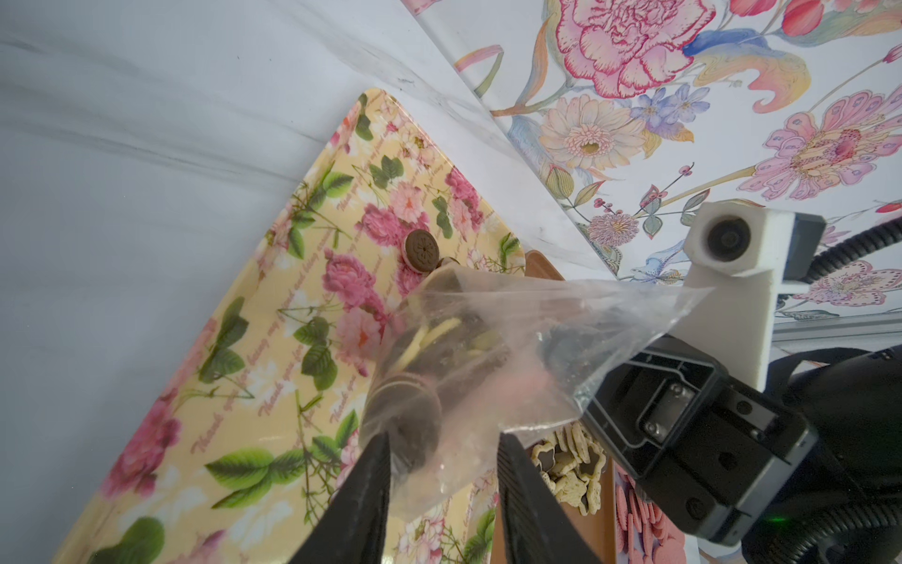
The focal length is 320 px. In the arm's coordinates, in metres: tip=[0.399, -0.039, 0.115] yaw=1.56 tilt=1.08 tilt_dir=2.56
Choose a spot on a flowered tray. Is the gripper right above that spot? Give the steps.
Flowered tray: at (236, 461)
Spot straight below the gripper: (307, 434)
Gap right in the picture ≈ -0.029 m
Gap up in the picture ≈ -0.008 m
Picture right, in the arm's axes = (cos(yaw), sin(yaw)) = (cos(1.56), sin(1.56)) = (0.011, 1.000)
Picture up, in the arm's axes = (-sin(yaw), cos(yaw)) = (-1.000, 0.011)
Move = gap right * picture right + gap up * picture up = -0.029 * (0.011, 1.000) + (-0.008) * (-1.000, 0.011) = (0.008, -0.029) m
Goal = tip + move = (0.399, -0.039) + (0.008, -0.029) = (0.407, -0.068) m
Length of the move = sqrt(0.008^2 + (-0.029)^2) = 0.030 m
Lined up (within 0.02 m)? 0.030 >= 0.02, so no
